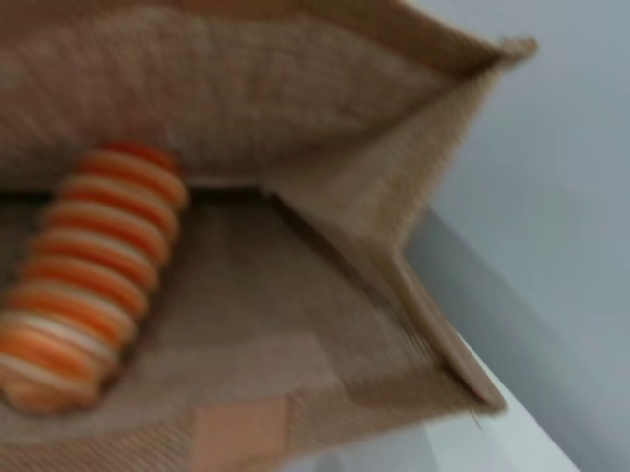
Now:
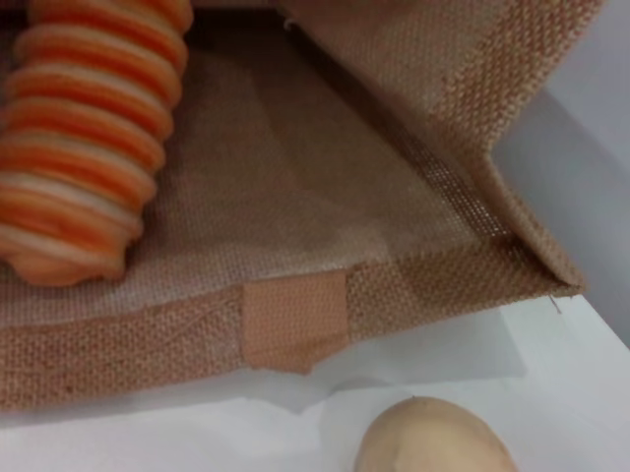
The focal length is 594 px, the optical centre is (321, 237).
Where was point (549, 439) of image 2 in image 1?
out of view
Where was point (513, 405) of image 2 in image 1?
out of view
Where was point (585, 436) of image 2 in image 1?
out of view
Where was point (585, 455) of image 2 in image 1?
out of view
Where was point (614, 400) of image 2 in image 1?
out of view
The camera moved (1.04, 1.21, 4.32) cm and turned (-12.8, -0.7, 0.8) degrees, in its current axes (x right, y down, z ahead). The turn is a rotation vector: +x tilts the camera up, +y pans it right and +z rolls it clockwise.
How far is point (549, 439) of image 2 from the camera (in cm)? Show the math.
Same point in image 1: out of view, so can't triangulate
Depth by eye: about 21.2 cm
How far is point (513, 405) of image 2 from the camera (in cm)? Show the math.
Same point in image 1: out of view, so can't triangulate
Depth by eye: about 21.6 cm
